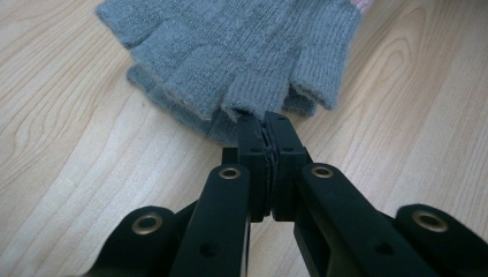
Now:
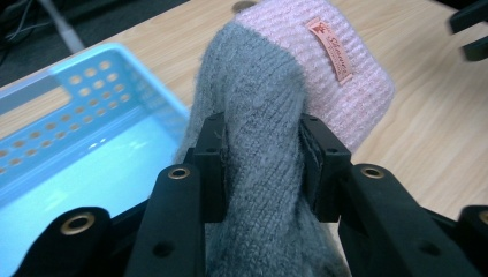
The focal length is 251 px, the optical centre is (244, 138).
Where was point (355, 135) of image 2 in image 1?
moved
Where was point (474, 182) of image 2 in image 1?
[351, 91]
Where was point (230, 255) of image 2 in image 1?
moved
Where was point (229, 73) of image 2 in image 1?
moved
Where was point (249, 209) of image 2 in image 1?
moved
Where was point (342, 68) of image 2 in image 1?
out of view
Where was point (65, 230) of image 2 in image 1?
on the gripper
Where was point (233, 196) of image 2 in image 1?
moved
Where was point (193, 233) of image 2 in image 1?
on the gripper
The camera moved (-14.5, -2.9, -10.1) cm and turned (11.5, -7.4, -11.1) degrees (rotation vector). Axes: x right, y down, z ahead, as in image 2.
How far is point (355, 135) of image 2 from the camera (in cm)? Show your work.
Match in image 1: it moved, so can't triangulate
Depth by eye ≈ 10.7 cm
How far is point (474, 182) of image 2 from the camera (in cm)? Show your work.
Match in image 1: (351, 91)
Lens distortion: small
Corrected for the turn = (351, 91) rotated by (-11.5, 7.4, 11.1) degrees = (393, 166)
Parallax in x = 393 − 474 = -81 px
Pixels from centre = 393 − 244 = 149 px
Depth = (focal length × move right − pixels from centre × move ahead) / parallax = (251 × (-14.5) − 149 × (-10.1)) / (-81) = (-3639.5 − (-1504.9)) / (-81) = -2134.6 / (-81) = 26.4 cm
